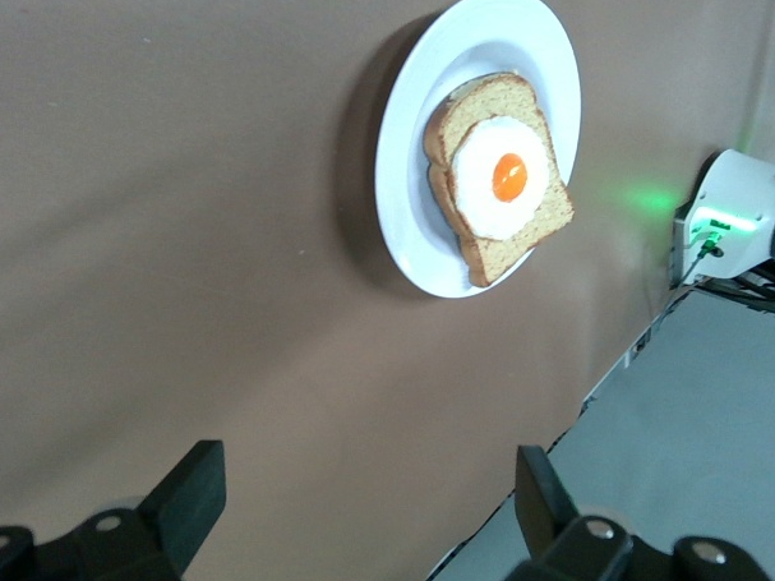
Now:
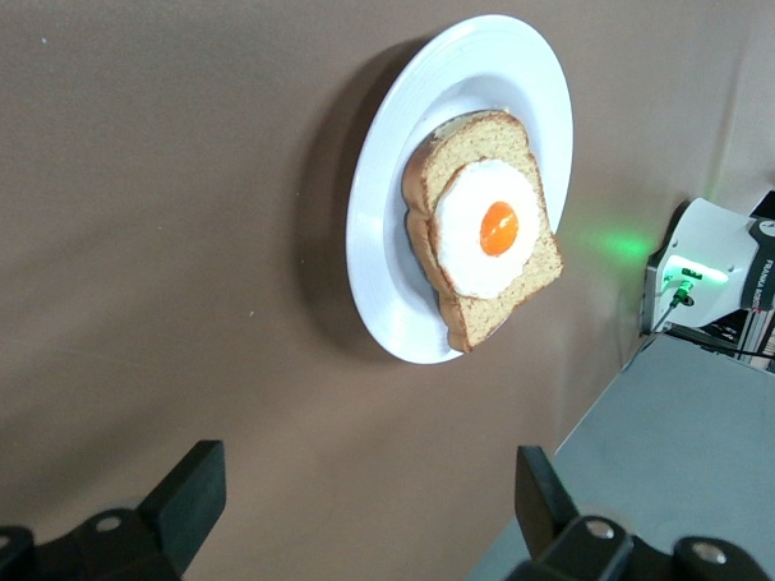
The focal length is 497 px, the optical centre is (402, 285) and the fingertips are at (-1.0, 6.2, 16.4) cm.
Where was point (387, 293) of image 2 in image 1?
[414, 236]
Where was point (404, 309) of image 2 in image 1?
[429, 250]
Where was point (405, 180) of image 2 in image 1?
[426, 139]
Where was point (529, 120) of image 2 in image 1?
[536, 80]
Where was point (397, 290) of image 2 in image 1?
[422, 234]
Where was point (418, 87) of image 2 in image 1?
[432, 55]
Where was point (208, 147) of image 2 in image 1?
[262, 115]
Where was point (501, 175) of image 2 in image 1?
[511, 130]
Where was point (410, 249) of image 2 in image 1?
[433, 199]
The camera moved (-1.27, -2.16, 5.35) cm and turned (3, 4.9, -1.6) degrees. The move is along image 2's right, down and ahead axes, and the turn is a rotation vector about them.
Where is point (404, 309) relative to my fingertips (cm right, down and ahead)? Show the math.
Match in image 1: (429, 250)
Lens distortion: small
With the camera's turn undone = (429, 250) rotated by (-3, -4.9, 1.6) degrees = (387, 276)
Shift in y = 276 - 309 = -33 px
Pixels from centre = 276 - 285 = -9 px
Depth = (focal length * move down - pixels from centre * move ahead) / shift = (497 * (-2.16) - (-9) * 5.35) / (-33) = (-1073.52 - (-48.15)) / (-33) = -1025.37 / (-33) = 31.1 cm
Right of the camera = (x - centre x) * depth / focal length = (404 - 402) * 31.1 / 497 = 0.1 cm
Down from the camera = (y - centre y) * depth / focal length = (309 - 285) * 31.1 / 497 = 1.5 cm
Offset = (right, down, depth) - fingertips = (0.1, 1.5, 31.1) - (-1.0, 6.2, 16.4) = (1.1, -4.7, 14.7) cm
Is that point where the fingertips would close? no
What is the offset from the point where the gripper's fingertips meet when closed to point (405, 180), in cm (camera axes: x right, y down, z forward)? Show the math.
Match in image 1: (426, 139)
Lens distortion: small
With the camera's turn undone = (426, 139) rotated by (-3, -4.9, 1.6) degrees = (387, 167)
Shift in x = 387 - 405 = -18 px
Pixels from centre = 387 - 402 = -15 px
Depth = (focal length * move right - pixels from centre * move ahead) / shift = (497 * (-1.27) - (-15) * 5.35) / (-18) = (-631.19 - (-80.25)) / (-18) = -550.94 / (-18) = 30.6 cm
Right of the camera = (x - centre x) * depth / focal length = (405 - 402) * 30.6 / 497 = 0.2 cm
Down from the camera = (y - centre y) * depth / focal length = (180 - 285) * 30.6 / 497 = -6.5 cm
Offset = (right, down, depth) - fingertips = (0.2, -6.5, 30.6) - (-1.0, 6.2, 16.4) = (1.2, -12.7, 14.2) cm
Is that point where the fingertips would close? no
